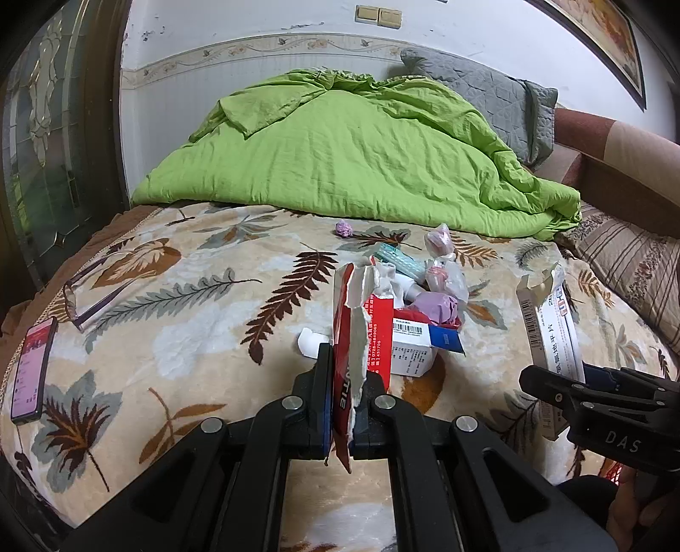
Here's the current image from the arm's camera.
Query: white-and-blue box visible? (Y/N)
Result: Y
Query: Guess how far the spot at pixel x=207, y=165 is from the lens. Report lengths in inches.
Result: Roughly 20.0 in.
